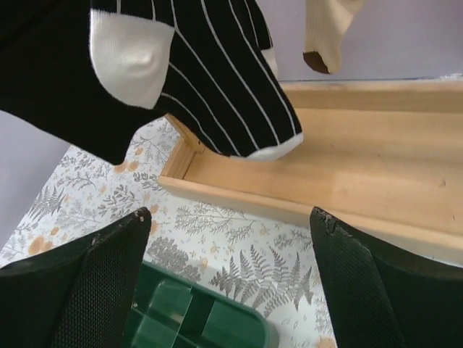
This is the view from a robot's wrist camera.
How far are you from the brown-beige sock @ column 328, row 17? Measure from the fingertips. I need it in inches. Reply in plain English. Measured at the fingertips, my distance to the brown-beige sock @ column 328, row 17 is 12.9 inches.
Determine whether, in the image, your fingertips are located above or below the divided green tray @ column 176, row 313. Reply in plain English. The fingertips appear above the divided green tray @ column 176, row 313 in the image.
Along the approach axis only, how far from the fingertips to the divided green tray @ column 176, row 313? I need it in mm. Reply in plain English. Along where the gripper points, the separation between its tips and the divided green tray @ column 176, row 313 is 38 millimetres.
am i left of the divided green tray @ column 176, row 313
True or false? false
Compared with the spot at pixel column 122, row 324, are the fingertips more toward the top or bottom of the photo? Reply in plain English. The fingertips are nearer the top of the photo than the spot at pixel column 122, row 324.
